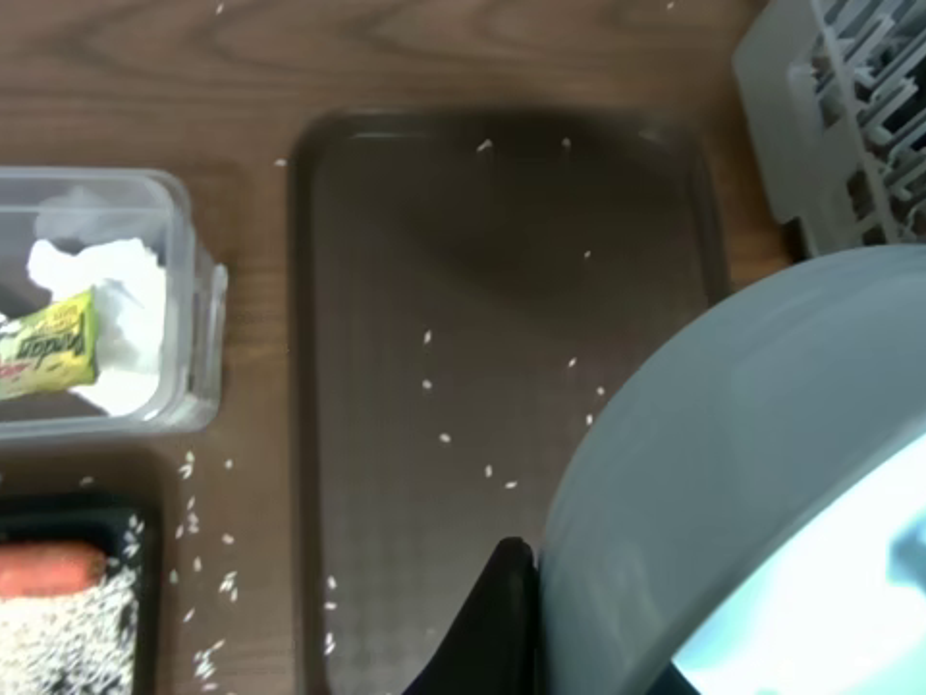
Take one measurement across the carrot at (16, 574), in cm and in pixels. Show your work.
Real size ≈ 2.6 cm
Endpoints: (15, 544), (18, 594)
Size in the image = √((18 − 15)² + (594 − 544)²) = 50 px
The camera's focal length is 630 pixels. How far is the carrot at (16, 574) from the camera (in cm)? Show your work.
Depth = focal length × real size ÷ size in the image = 630 × 2.6 ÷ 50 = 32.8 cm
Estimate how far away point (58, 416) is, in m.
0.355
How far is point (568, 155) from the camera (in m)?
0.467
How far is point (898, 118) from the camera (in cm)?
50.2
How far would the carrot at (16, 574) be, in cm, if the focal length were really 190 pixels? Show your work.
Depth = focal length × real size ÷ size in the image = 190 × 2.6 ÷ 50 = 9.9 cm
